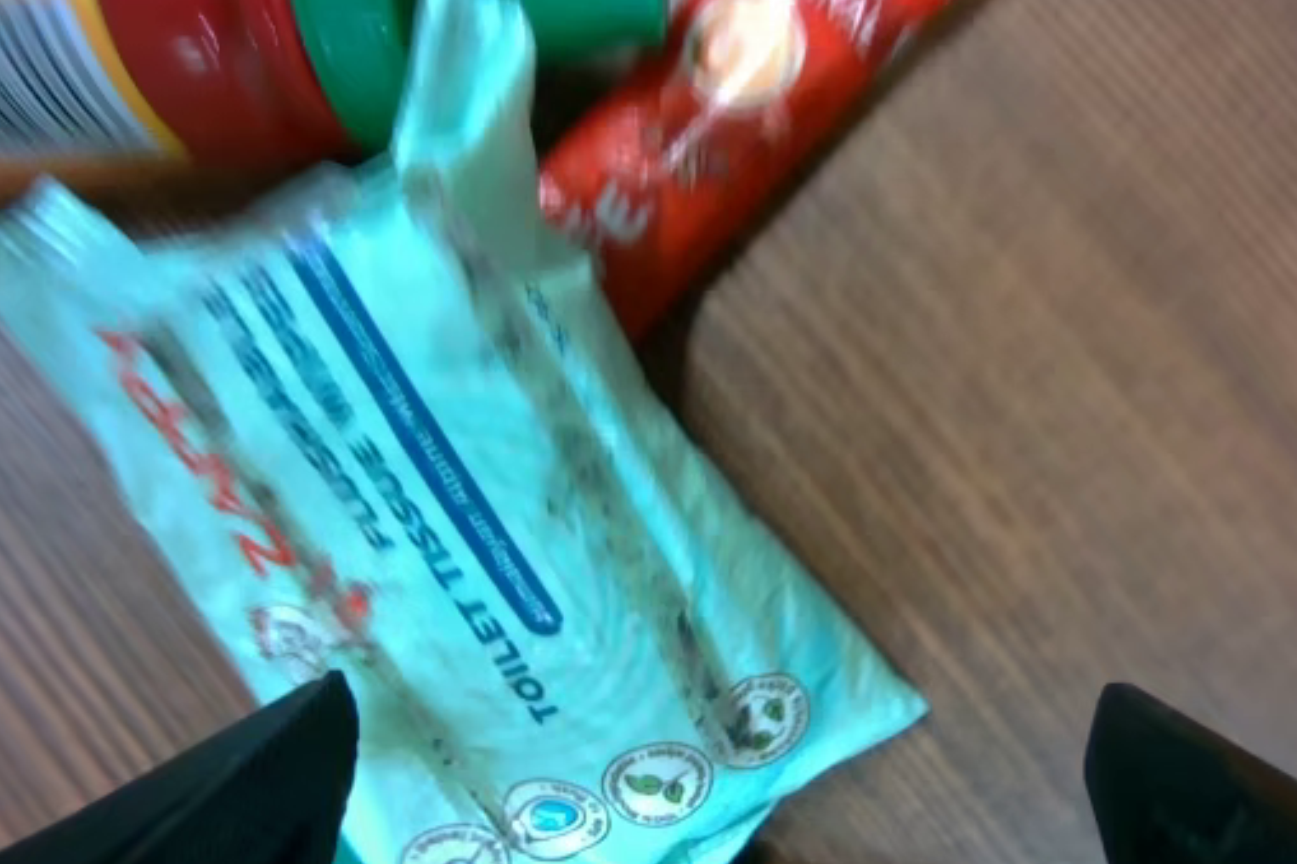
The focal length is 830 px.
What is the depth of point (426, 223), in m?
0.081
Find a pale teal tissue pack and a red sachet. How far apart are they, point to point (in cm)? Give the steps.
Pale teal tissue pack: pixel (452, 551), depth ~ 9.2 cm
Red sachet: pixel (730, 93), depth ~ 11.6 cm
Offset in the image plane ~ 6.8 cm
Depth offset = 11.6 - 9.2 = 2.4 cm
Total distance = sqrt(offset in the image plane**2 + depth offset**2) = sqrt(6.8**2 + 2.4**2) = 7.2 cm
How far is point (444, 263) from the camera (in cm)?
8.2
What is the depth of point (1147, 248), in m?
0.121
